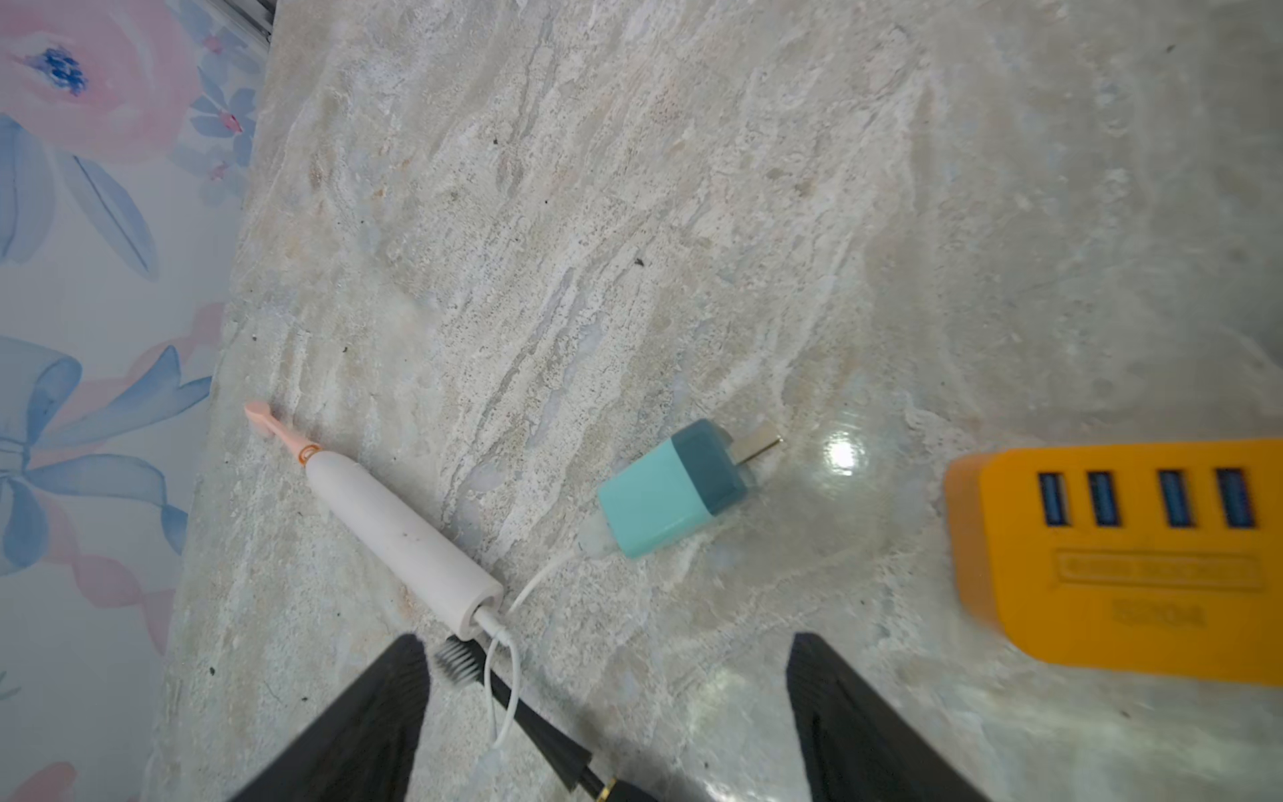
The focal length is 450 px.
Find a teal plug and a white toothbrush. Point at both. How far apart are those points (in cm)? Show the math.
Teal plug: at (667, 493), depth ≈ 14.1 cm
White toothbrush: at (403, 535), depth ≈ 20.4 cm
Difference across the image ≈ 11.6 cm
Depth difference = 20.4 - 14.1 = 6.3 cm
Distance = sqrt(difference across the image^2 + depth difference^2) = sqrt(11.6^2 + 6.3^2) = 13.2 cm
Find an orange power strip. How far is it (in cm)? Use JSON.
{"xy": [1124, 555], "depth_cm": 10.6}
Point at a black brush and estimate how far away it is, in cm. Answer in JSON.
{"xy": [528, 722], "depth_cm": 17.4}
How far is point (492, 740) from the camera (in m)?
0.192
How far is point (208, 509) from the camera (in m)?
0.303
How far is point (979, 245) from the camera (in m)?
0.153
